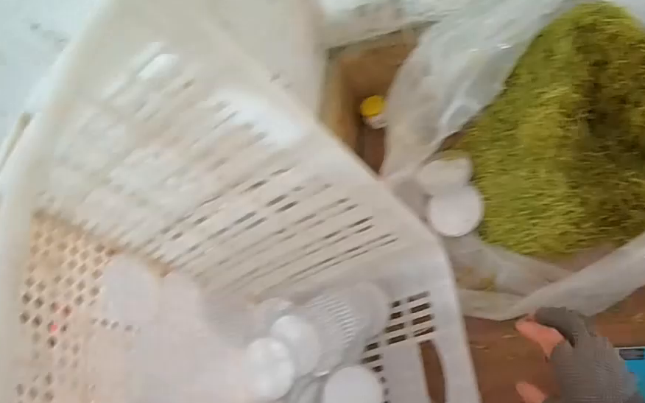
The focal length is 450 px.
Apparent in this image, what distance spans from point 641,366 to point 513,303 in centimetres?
19.5

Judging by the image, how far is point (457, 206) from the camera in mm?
646

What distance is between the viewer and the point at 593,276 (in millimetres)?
484

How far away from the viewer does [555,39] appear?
0.563m

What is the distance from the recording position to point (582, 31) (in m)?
0.519

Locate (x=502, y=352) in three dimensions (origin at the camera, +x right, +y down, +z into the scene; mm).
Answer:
(238, 202, 549)

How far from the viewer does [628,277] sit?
46.7 centimetres

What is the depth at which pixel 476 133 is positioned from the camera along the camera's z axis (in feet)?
2.230

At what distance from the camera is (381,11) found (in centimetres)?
67.8

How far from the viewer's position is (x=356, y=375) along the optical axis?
58.6 cm

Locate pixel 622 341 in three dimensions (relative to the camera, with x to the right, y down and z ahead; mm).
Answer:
(395, 180, 485)

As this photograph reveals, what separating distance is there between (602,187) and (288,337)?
0.495m

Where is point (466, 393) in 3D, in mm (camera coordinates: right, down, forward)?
(175, 241, 512)

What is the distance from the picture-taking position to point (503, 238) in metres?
0.621

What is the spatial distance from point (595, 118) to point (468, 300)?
334 millimetres
